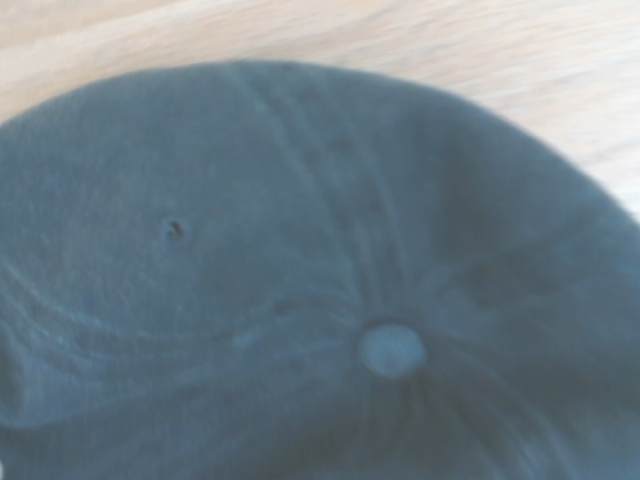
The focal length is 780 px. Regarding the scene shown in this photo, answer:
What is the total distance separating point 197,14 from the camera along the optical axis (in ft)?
0.763

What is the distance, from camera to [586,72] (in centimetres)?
22.9

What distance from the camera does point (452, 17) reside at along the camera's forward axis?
0.754ft

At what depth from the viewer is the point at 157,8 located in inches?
9.15

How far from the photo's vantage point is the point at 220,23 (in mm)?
232

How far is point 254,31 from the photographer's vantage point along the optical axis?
0.232 meters

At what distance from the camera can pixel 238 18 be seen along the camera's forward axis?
232 millimetres

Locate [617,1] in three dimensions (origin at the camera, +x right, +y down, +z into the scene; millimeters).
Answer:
(85, -69, 229)

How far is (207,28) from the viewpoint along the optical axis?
0.763ft

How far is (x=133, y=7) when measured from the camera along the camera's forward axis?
9.16 inches
